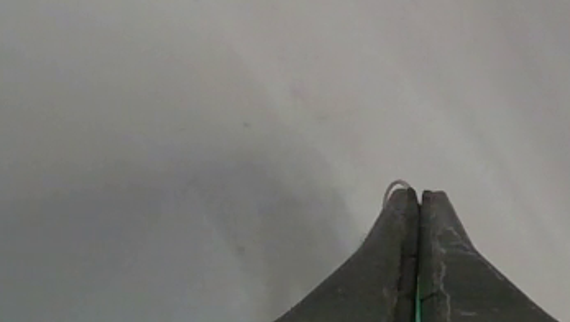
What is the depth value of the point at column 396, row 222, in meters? approximately 0.12 meters
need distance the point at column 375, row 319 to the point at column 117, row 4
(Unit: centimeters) approximately 14 centimeters
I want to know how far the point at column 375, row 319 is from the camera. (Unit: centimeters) approximately 8 centimeters
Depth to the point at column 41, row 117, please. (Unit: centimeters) approximately 18 centimeters
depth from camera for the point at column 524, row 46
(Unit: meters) approximately 0.22 meters
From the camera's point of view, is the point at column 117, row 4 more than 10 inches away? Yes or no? no
